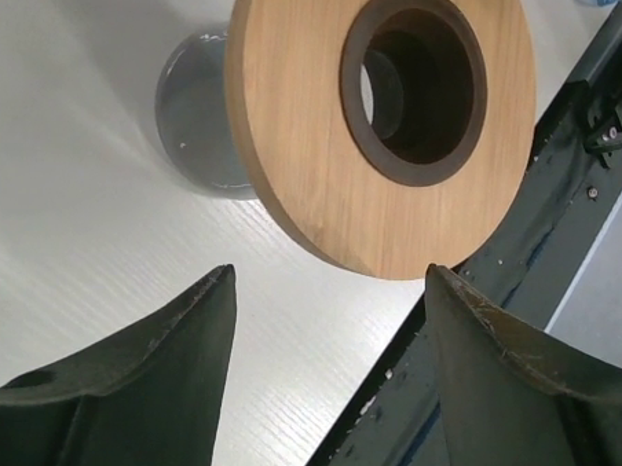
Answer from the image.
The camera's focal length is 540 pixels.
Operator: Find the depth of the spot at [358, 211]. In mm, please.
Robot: 161 mm
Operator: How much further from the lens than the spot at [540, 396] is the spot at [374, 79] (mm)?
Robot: 135 mm
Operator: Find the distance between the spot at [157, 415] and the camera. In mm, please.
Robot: 85 mm
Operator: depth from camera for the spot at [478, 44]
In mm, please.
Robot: 180 mm
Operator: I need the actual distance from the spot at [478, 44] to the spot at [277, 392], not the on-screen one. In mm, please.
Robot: 224 mm
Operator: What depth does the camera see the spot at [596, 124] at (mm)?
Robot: 453 mm
